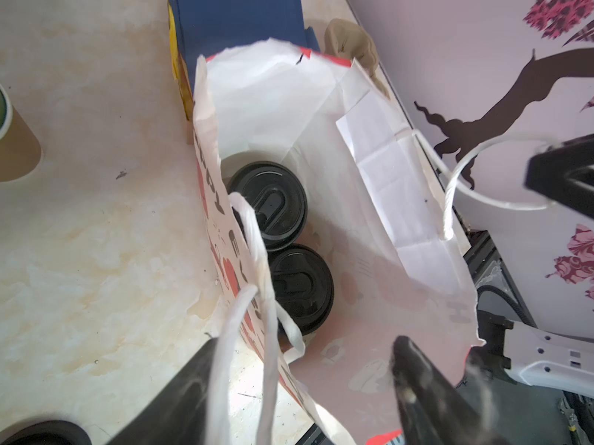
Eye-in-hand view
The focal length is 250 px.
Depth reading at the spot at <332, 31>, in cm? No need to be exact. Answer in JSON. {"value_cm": 45}
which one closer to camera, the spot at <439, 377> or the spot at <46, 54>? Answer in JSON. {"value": "spot at <439, 377>"}
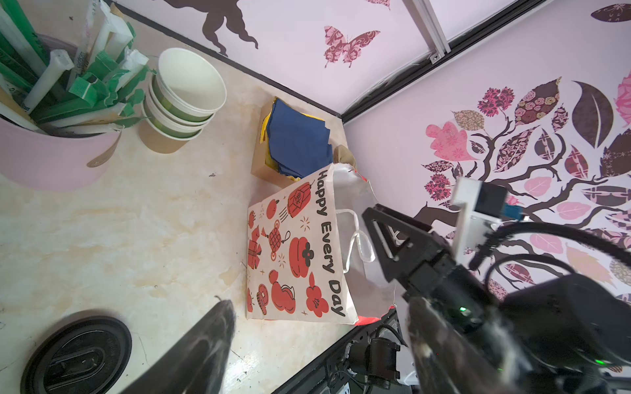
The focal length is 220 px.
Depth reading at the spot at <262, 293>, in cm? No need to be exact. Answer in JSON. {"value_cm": 39}
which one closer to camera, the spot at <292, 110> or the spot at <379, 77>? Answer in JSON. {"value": "spot at <292, 110>"}
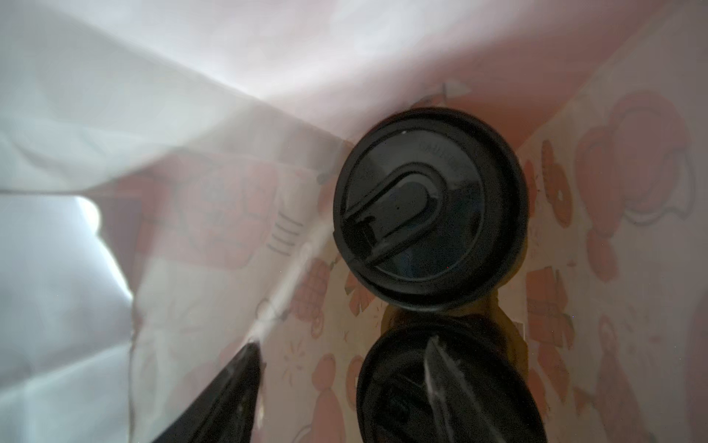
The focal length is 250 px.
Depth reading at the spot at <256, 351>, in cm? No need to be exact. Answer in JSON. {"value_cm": 9}
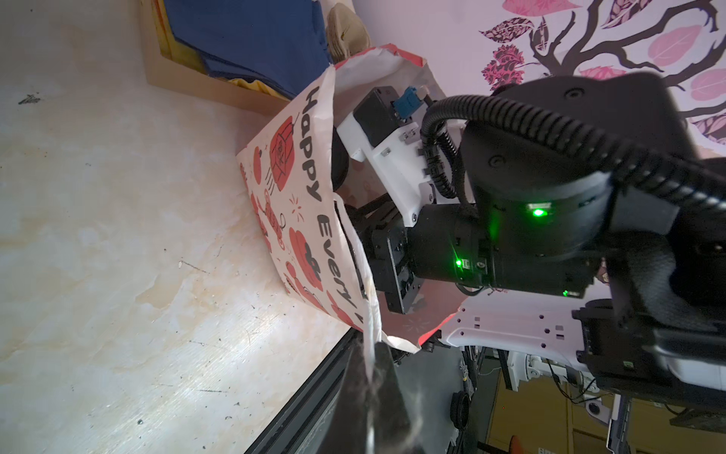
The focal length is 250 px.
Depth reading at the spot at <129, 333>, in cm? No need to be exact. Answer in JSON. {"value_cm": 25}
